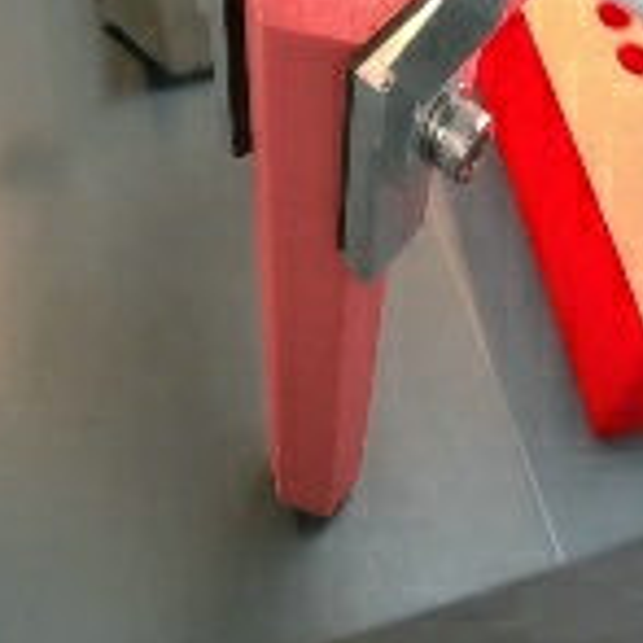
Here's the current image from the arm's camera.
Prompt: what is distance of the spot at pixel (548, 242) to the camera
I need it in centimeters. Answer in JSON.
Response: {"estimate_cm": 28}

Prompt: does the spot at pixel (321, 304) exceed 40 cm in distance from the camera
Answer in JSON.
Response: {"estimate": false}

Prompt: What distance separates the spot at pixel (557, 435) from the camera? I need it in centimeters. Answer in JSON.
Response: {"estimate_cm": 26}

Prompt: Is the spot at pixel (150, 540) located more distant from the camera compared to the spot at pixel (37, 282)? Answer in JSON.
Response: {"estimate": false}

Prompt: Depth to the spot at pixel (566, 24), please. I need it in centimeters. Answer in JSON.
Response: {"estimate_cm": 28}

